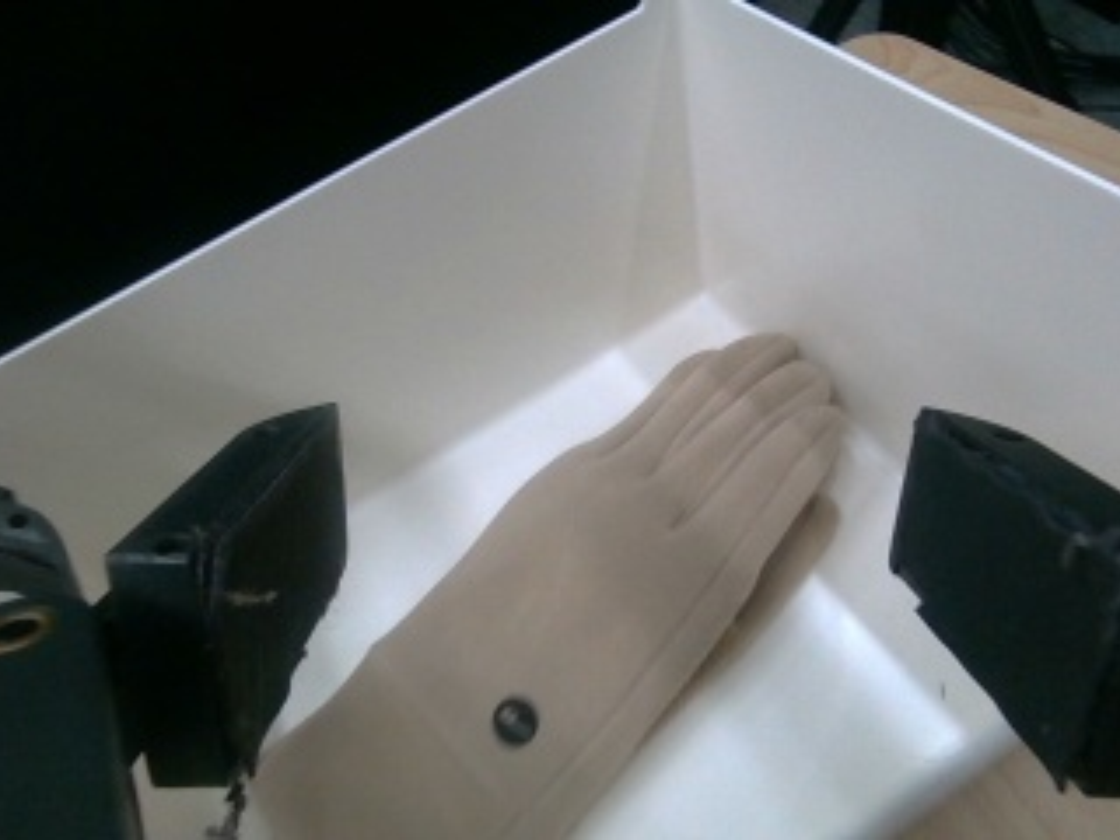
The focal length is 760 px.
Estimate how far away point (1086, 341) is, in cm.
17.3
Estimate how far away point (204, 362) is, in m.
0.244
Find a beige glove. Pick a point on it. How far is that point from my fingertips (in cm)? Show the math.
Where the fingertips would meet: pixel (604, 463), depth ≈ 11.2 cm
Beige glove: pixel (498, 708), depth ≈ 24.7 cm
Ahead = object depth − fingertip depth = 24.7 − 11.2 = 13.5 cm
Right of the fingertips ≈ -2.4 cm
Down from the fingertips ≈ 8.7 cm
Distance = √(ahead² + right² + down²) = √(13.5² + (-2.4)² + 8.7²) = 16.2 cm
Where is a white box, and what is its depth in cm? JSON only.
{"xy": [701, 187], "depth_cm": 29.4}
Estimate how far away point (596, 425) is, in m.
0.324
